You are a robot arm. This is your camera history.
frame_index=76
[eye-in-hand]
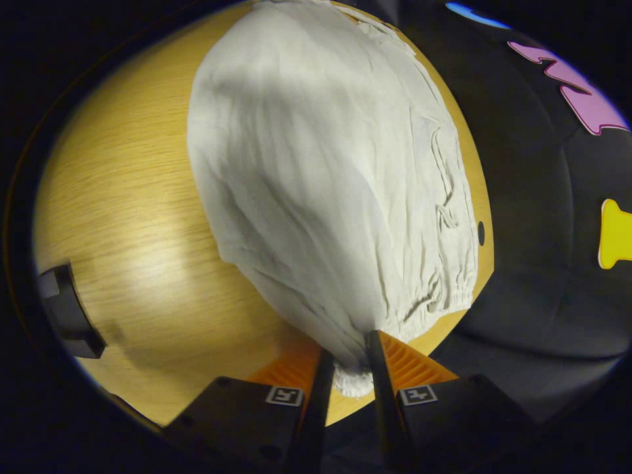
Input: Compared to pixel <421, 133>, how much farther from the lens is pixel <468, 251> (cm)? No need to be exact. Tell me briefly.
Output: Close to 4 centimetres.
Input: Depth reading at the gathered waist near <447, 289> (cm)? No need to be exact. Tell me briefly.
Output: The camera is 20 centimetres from the gathered waist near <447, 289>.
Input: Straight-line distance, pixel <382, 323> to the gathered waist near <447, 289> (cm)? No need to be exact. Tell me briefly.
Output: Estimated: 11 centimetres.
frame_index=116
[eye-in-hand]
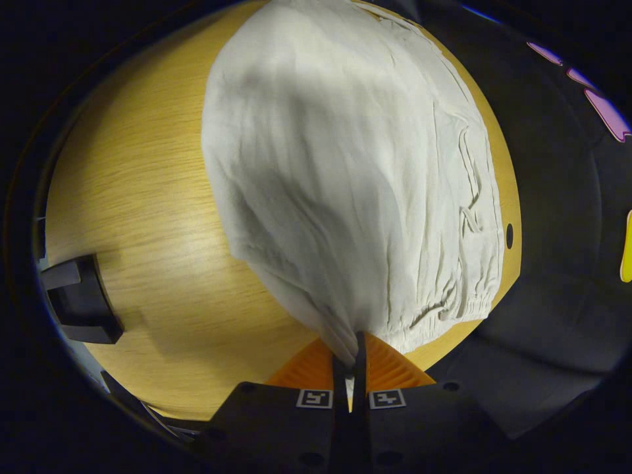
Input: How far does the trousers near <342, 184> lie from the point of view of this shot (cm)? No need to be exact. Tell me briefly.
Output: Estimated at 13 centimetres.
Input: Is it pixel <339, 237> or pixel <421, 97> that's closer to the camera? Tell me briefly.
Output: Pixel <339, 237>, I think.
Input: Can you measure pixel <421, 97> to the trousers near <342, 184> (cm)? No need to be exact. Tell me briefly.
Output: Just about 18 centimetres.
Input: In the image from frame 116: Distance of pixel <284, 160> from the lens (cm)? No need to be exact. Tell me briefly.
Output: I'd estimate 12 centimetres.
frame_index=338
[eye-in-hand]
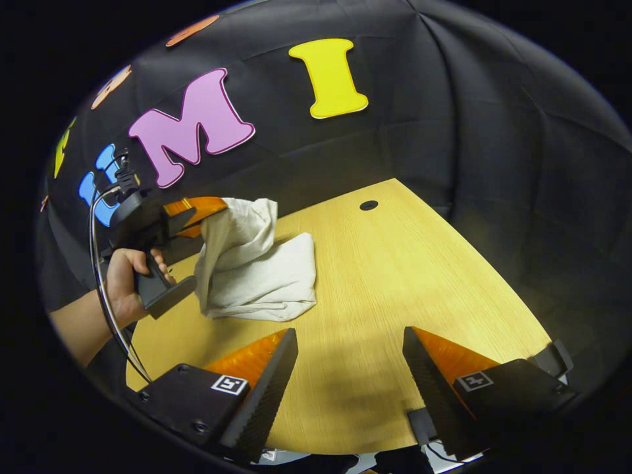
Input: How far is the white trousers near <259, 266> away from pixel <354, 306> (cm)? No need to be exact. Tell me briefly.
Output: About 25 centimetres.
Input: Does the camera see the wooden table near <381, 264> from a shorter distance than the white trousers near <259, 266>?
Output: Yes
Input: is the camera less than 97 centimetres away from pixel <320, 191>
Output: Yes
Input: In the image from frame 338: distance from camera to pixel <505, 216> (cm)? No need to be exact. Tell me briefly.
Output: I'd estimate 43 centimetres.
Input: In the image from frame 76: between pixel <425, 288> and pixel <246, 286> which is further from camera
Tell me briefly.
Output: Pixel <425, 288> is deeper.
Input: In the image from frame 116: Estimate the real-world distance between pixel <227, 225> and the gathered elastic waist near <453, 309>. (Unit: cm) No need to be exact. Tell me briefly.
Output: I'd say 22 centimetres.
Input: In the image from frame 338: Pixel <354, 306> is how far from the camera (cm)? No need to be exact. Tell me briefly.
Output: About 33 centimetres from the camera.
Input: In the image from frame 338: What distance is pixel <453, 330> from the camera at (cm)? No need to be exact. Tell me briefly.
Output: Pixel <453, 330> sits about 22 centimetres away.
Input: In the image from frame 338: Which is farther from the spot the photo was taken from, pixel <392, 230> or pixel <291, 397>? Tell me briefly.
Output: It's pixel <392, 230>.
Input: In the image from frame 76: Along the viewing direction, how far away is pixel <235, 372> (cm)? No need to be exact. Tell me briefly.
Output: I'd estimate 10 centimetres.
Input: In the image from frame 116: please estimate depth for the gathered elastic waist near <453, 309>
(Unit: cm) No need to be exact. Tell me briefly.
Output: About 17 centimetres from the camera.
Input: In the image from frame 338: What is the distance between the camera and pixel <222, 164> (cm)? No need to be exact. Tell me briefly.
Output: Somewhere near 56 centimetres.
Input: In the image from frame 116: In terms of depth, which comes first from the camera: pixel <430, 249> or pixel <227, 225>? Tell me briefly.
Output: Pixel <227, 225>, it seems.
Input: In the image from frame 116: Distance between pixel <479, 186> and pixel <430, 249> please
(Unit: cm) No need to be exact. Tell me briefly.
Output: Best guess: 16 centimetres.
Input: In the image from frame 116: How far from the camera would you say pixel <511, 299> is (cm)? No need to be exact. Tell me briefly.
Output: It's 35 centimetres away.
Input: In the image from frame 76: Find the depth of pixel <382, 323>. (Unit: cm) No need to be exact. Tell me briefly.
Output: Pixel <382, 323> sits about 15 centimetres away.
